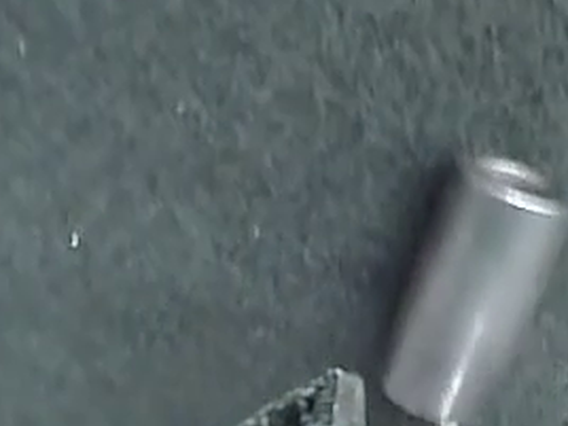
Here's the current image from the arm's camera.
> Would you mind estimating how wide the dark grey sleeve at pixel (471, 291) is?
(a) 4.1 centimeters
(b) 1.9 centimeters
b
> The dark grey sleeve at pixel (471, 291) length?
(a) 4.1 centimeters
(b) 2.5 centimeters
a
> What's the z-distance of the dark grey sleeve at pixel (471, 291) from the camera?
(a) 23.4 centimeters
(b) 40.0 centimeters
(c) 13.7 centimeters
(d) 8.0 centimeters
c
